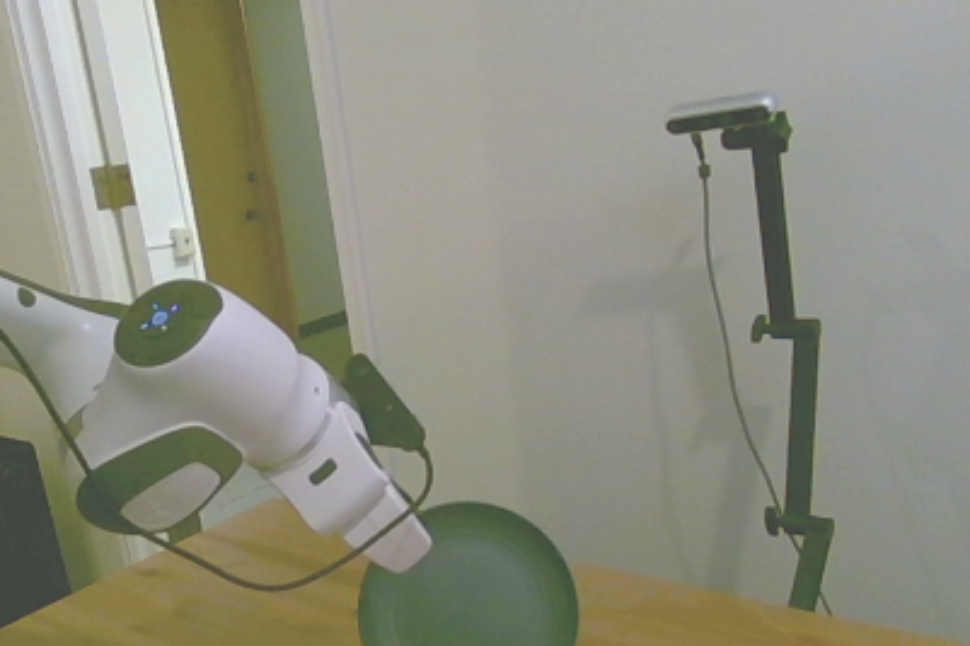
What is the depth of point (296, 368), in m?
0.627
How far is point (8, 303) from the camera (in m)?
0.610
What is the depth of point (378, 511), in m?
0.663
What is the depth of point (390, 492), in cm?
66.4
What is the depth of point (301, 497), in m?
0.657
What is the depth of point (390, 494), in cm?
66.3
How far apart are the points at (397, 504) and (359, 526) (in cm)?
3.1
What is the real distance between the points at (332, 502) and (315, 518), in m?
0.017
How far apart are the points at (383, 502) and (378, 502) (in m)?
0.003
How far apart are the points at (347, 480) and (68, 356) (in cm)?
21.1
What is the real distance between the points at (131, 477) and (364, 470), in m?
0.154
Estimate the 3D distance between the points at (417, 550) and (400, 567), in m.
0.018
